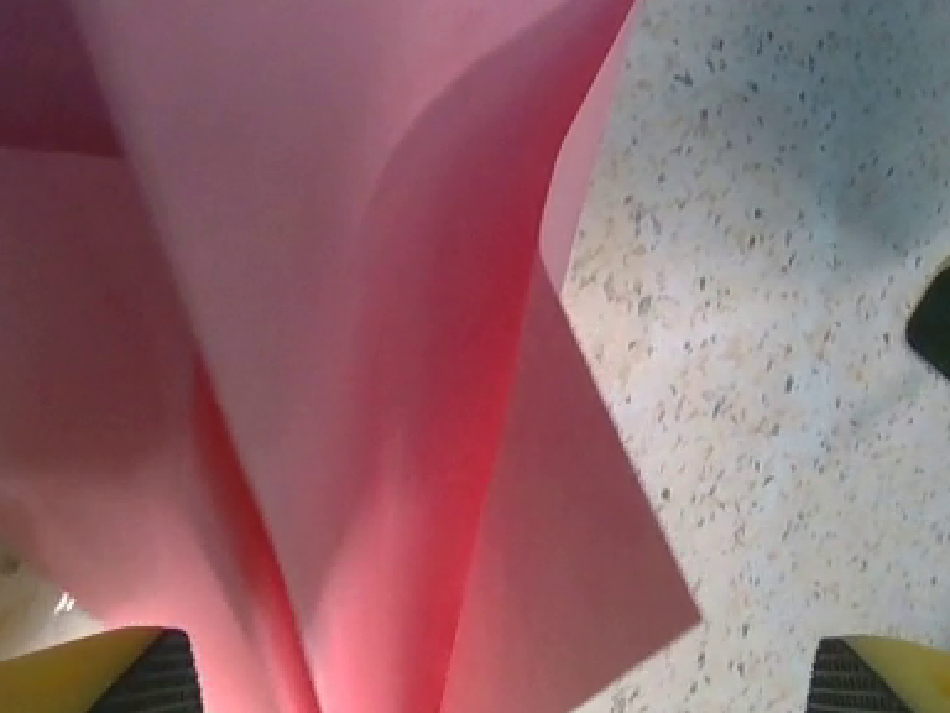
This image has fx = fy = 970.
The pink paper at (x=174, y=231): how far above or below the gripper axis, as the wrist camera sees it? up by 3.6 centimetres
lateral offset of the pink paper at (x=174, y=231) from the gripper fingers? left by 3.4 centimetres
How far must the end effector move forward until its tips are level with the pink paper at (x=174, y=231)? 2.5 centimetres
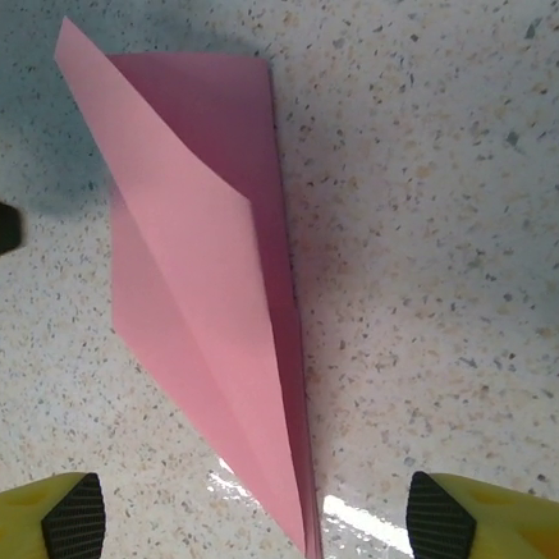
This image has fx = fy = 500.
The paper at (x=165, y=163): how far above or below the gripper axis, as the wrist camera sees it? up by 4.4 centimetres
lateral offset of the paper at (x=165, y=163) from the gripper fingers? left by 2.9 centimetres
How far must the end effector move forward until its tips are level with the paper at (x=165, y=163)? 9.7 centimetres
